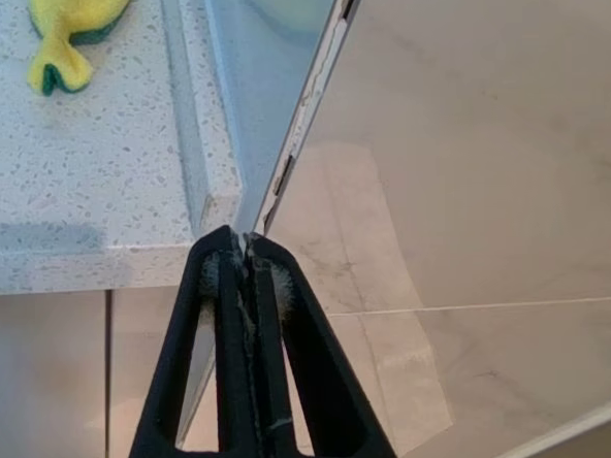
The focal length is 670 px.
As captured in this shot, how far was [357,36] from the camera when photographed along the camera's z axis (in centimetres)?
20.2

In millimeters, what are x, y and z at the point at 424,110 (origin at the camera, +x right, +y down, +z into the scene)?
(38, -38, 235)

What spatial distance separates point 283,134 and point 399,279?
127 mm

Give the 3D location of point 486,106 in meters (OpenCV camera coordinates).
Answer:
(0.058, -0.040, 0.240)

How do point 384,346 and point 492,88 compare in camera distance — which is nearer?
point 492,88

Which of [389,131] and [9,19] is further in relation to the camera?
[9,19]

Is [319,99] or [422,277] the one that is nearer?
[319,99]

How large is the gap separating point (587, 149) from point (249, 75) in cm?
12.9

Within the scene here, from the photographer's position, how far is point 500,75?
22.8 centimetres

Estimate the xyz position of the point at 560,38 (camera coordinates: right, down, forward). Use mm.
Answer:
(74, -56, 220)

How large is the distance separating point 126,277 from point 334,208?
106 millimetres

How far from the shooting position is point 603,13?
0.703 feet

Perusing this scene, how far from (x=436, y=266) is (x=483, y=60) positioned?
13.1 cm

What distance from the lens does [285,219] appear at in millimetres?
271

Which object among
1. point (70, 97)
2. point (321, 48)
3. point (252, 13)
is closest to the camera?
point (321, 48)

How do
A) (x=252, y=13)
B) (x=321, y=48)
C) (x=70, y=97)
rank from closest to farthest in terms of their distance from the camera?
(x=321, y=48), (x=252, y=13), (x=70, y=97)

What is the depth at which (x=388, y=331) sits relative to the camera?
1.282ft

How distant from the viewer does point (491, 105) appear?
24.0 centimetres

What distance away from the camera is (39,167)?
12.18 inches

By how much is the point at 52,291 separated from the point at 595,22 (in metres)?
0.235

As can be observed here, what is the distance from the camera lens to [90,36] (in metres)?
0.360

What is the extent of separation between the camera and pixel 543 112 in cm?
25.0

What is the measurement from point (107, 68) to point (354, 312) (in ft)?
0.604
